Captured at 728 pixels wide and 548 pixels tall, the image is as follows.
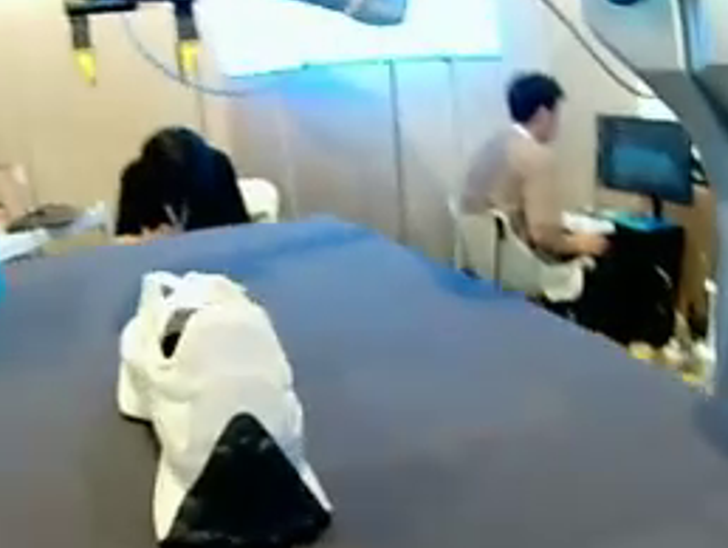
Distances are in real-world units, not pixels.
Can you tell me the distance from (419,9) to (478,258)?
97.5 cm

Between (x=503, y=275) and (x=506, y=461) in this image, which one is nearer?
(x=506, y=461)

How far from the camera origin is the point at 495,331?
0.585 m

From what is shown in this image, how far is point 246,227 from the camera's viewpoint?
1220mm

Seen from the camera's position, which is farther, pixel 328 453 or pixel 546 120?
pixel 546 120

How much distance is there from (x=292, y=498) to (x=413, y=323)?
1.167ft

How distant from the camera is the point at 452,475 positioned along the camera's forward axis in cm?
34.3

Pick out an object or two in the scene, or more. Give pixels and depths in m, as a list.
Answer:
- shoe (215, 416): 0.254 m

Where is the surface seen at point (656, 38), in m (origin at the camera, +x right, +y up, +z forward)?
(0.380, 0.303, 0.654)

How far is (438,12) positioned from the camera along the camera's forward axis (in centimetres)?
194.1

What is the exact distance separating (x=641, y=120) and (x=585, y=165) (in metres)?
0.409

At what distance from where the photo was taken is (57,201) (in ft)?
7.723

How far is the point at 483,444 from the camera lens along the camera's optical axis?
1.234 ft

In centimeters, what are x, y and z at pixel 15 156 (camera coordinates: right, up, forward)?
(-149.8, 56.4, 227.7)

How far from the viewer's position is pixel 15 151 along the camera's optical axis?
89.36 inches

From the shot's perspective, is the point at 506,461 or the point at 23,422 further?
the point at 23,422

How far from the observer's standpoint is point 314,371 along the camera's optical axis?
0.495 metres

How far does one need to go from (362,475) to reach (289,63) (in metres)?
1.989
